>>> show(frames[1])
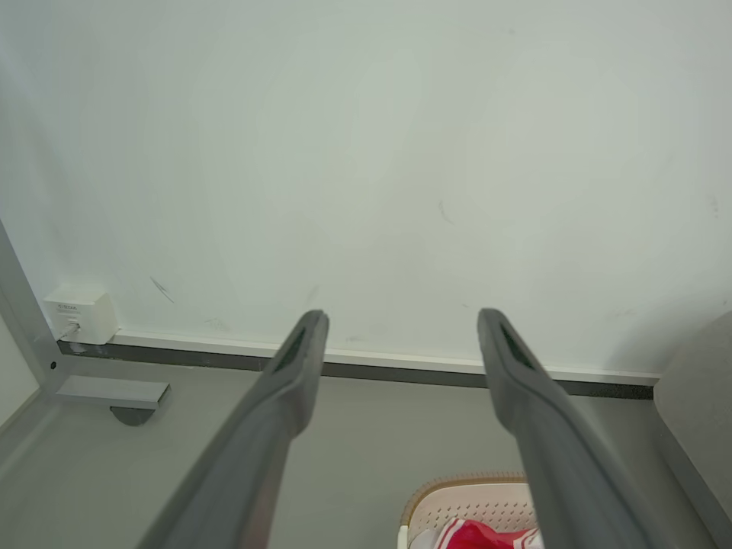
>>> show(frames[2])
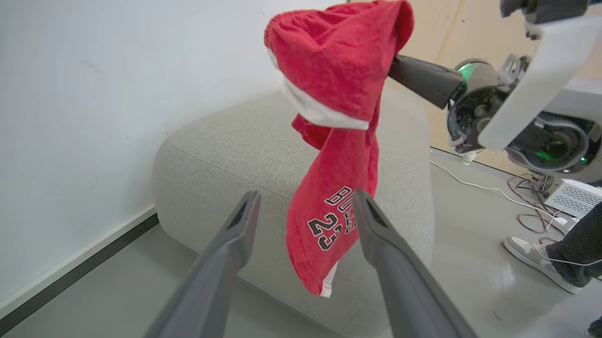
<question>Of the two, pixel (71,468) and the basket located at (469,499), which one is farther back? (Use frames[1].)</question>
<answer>pixel (71,468)</answer>
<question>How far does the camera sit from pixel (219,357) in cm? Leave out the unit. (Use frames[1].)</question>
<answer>76.7</answer>
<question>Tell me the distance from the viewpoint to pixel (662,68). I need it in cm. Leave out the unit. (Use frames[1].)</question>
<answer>47.1</answer>
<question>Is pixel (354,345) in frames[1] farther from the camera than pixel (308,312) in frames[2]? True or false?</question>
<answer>True</answer>
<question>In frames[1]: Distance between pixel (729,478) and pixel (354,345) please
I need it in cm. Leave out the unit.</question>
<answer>61.7</answer>
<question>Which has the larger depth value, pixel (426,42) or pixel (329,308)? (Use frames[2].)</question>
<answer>pixel (426,42)</answer>
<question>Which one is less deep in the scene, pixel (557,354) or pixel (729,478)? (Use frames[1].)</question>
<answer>pixel (729,478)</answer>
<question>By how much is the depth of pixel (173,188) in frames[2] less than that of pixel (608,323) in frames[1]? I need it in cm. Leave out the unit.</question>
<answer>23.6</answer>
